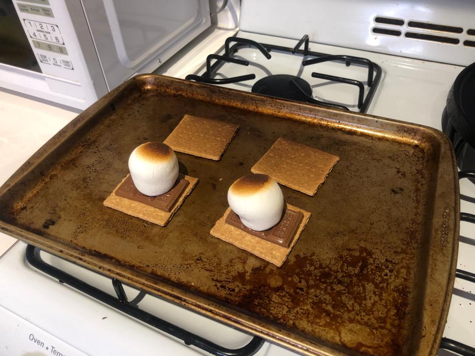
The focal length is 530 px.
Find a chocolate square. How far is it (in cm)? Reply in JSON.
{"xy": [274, 232], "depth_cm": 47.4}
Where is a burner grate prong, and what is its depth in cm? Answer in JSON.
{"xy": [220, 79], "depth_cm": 61.9}
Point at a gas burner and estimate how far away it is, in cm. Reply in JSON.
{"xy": [292, 82], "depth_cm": 59.2}
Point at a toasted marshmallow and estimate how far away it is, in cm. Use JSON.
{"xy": [257, 201], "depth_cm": 45.5}
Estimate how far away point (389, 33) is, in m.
0.639
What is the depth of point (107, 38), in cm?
57.0
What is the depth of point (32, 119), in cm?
64.5
